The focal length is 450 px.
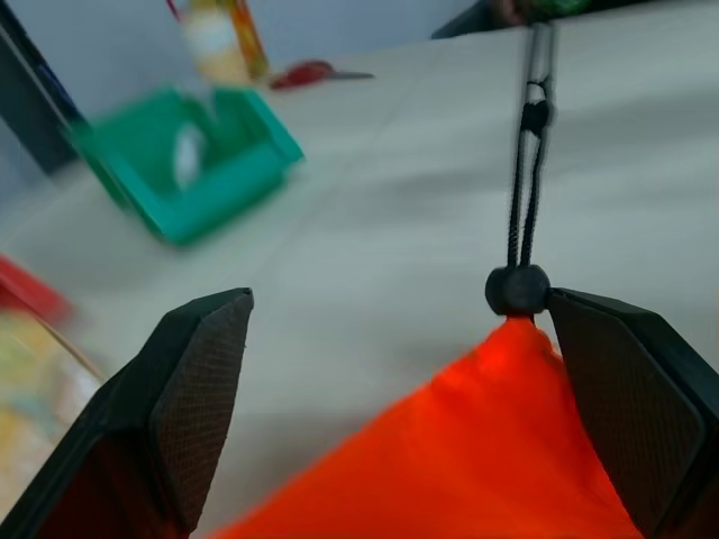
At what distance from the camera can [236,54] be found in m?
0.577

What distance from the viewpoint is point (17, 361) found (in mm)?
186

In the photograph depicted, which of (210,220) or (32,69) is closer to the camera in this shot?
(210,220)

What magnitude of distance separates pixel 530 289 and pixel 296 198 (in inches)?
10.36

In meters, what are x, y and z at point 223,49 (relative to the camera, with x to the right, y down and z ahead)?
(-0.173, -0.284, 0.560)

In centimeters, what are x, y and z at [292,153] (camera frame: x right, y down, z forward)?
(-5.0, -9.1, 33.7)

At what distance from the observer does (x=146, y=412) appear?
0.057 m

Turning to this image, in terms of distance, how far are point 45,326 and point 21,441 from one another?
0.050m

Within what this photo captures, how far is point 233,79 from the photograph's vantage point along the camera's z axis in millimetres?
585

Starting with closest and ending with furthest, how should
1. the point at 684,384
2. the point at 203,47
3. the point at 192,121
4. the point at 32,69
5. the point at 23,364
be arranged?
the point at 684,384, the point at 23,364, the point at 192,121, the point at 203,47, the point at 32,69

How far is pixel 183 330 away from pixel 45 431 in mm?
179

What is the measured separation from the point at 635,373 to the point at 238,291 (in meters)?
0.075

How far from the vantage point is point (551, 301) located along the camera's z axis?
0.339 feet

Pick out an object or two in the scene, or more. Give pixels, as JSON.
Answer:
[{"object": "round cord stopper", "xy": [517, 290]}, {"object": "orange pouch", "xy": [472, 460]}]

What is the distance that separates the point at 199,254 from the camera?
0.316 m

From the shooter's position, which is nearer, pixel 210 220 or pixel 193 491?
pixel 193 491

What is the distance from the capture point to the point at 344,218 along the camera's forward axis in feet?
1.002

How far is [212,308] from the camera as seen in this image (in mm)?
80
